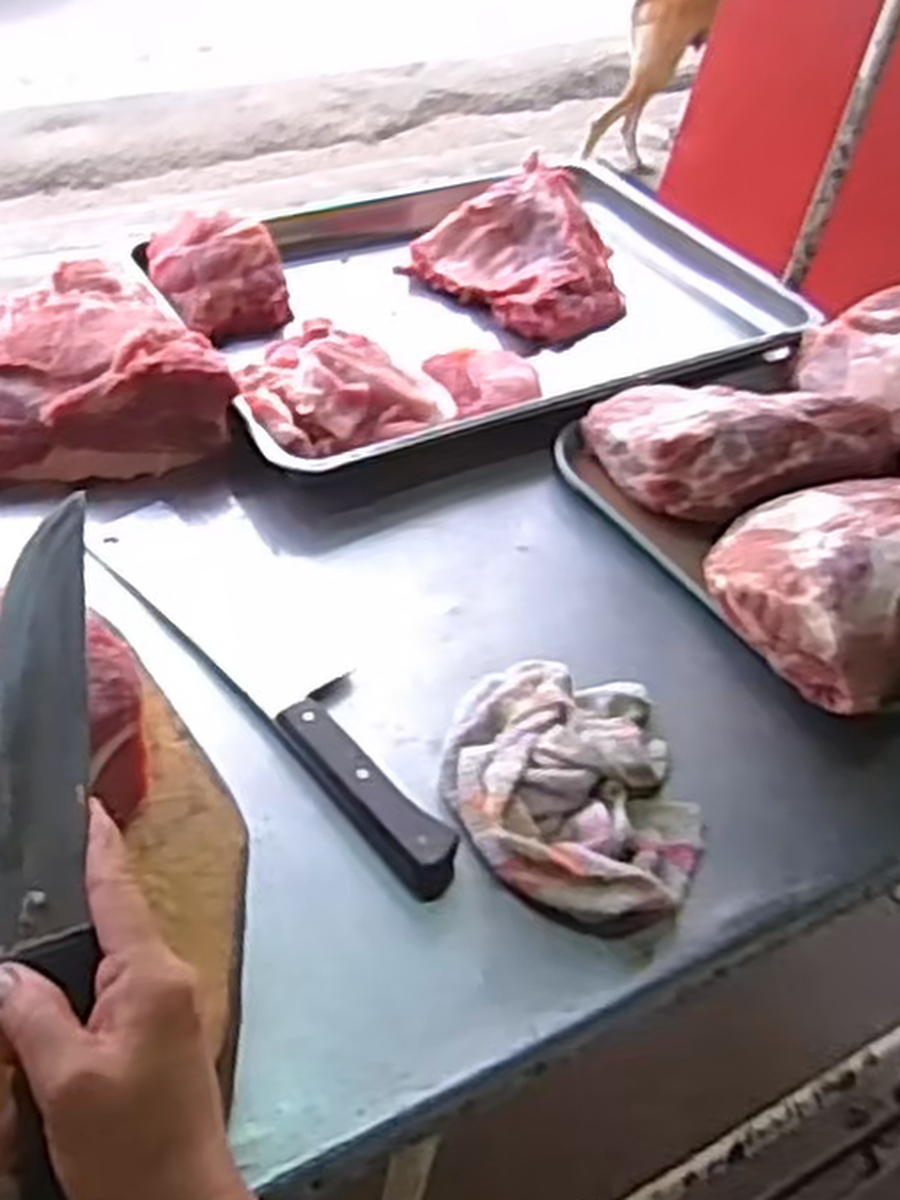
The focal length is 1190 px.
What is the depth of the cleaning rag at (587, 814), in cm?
71.7
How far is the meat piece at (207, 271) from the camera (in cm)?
112.1
